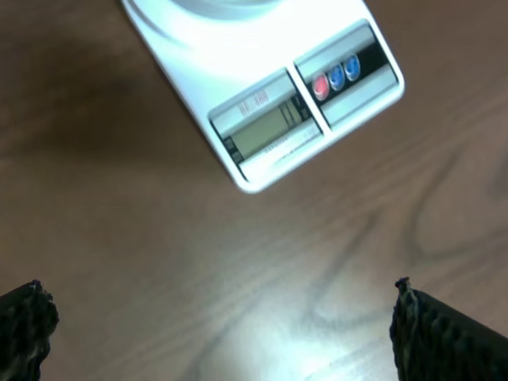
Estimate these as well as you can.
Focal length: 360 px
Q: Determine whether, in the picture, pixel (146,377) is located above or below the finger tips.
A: Pixel (146,377) appears below the finger tips in the picture.
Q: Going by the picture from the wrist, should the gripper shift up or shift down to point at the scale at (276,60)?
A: Move the hand up.
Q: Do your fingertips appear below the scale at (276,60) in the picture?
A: Yes.
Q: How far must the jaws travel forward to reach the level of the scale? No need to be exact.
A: The scale is 19 centimetres ahead.
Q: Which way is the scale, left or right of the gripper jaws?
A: I'm going with right.
